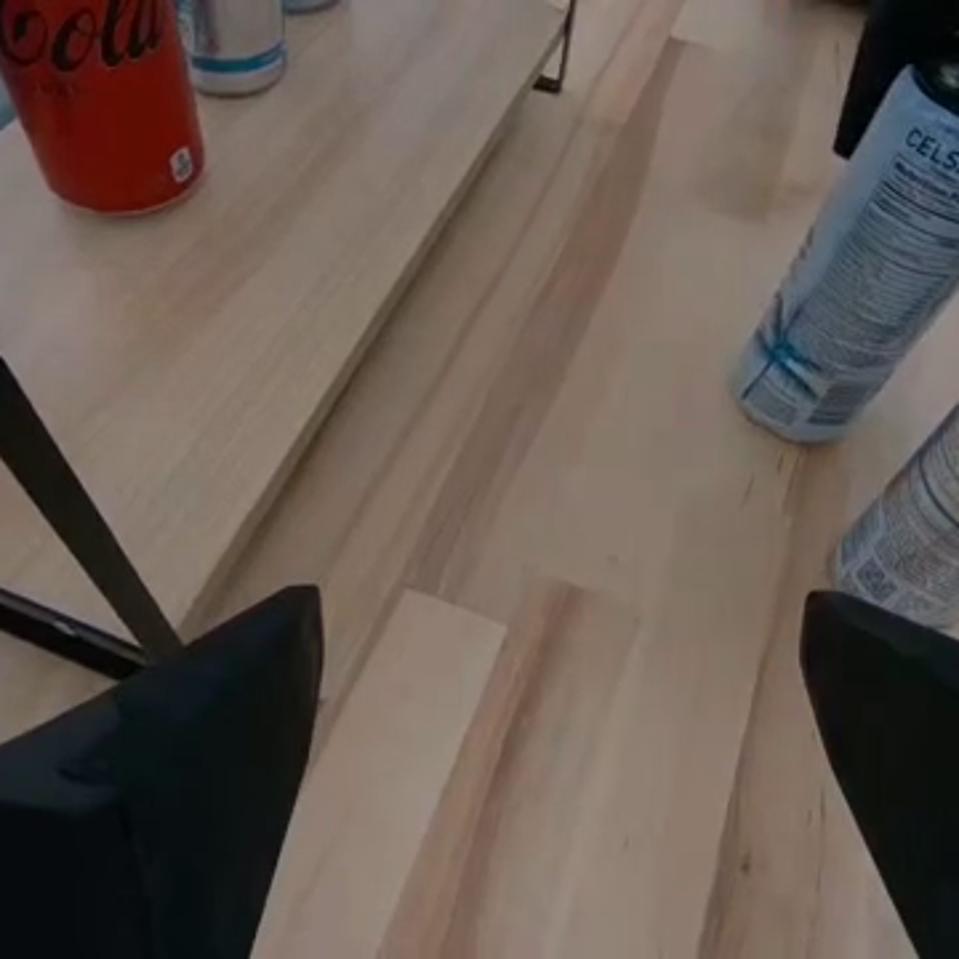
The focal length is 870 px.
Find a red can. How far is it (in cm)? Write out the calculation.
Location: (83, 51)
Edges: (18, 115), (187, 77)
Size in the image = √((187 − 18)² + (115 − 77)²) = 173 px
Real size ≈ 6.3 cm
Distance from the camera = focal length × real size ÷ size in the image = 870 × 6.3 ÷ 173 = 31.7 cm
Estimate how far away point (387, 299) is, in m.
0.350
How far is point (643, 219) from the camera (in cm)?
45.3
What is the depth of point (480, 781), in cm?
29.5
